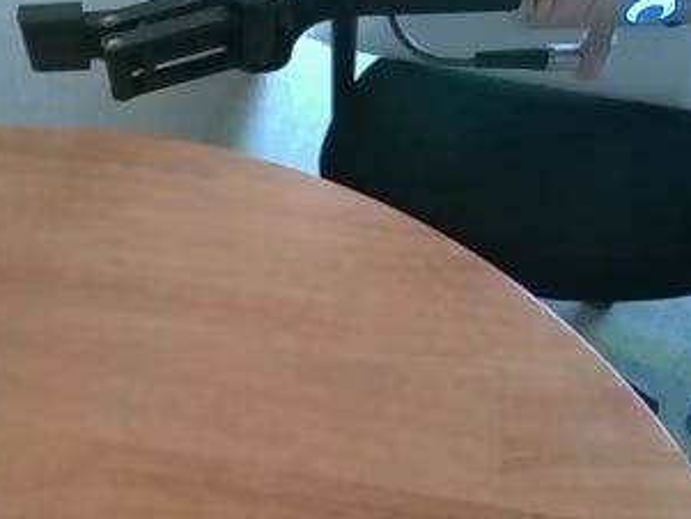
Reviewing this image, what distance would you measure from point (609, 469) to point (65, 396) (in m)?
0.21

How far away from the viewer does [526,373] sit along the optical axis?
39.5 centimetres

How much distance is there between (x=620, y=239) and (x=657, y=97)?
13.26 inches

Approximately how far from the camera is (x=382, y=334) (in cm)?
40.4

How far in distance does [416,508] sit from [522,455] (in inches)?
2.08

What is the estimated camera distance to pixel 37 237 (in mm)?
433

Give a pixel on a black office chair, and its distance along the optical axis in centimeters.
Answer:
(538,182), 118.5 centimeters

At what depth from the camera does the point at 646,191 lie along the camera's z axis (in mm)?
1193

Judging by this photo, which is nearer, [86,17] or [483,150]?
[86,17]

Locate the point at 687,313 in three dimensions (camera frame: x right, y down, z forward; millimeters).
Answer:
(610, 103, 1718)

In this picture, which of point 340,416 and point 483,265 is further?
point 483,265

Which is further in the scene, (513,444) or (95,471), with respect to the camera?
(513,444)

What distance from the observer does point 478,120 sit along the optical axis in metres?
1.30

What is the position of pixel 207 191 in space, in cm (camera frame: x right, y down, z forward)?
(-7.4, -3.6, 48.1)

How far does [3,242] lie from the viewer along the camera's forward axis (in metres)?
0.43

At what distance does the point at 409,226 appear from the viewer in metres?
0.47

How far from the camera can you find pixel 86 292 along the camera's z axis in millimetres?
404

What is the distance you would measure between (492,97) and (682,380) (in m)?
0.59
